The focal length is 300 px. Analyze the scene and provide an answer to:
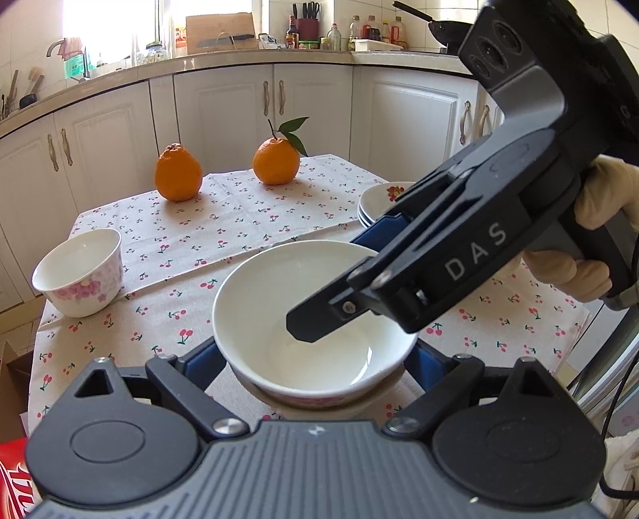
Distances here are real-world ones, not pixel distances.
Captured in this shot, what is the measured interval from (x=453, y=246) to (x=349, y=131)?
4.421ft

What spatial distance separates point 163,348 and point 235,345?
4.57 inches

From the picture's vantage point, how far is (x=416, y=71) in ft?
2.688

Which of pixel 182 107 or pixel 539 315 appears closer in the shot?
pixel 539 315

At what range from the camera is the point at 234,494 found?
0.037 m

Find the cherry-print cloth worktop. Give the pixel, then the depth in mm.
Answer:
[240,224], 378 mm

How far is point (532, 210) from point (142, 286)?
32.1 centimetres

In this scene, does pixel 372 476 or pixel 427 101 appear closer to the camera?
pixel 372 476

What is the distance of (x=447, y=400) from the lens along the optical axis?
0.222 feet

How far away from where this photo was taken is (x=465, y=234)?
0.072 m

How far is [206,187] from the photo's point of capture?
1.578ft

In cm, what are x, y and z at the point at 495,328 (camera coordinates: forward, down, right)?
(23.6, 5.6, 16.6)

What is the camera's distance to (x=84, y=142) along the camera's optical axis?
2.360ft

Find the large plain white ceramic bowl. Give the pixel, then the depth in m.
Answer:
(256,304), 0.174 m

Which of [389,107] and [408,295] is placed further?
[389,107]

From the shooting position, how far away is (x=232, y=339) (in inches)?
5.64

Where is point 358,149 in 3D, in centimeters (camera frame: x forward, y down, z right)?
(127.7, -54.3, 18.9)

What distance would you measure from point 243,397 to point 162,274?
0.176 m

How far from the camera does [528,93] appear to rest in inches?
3.59
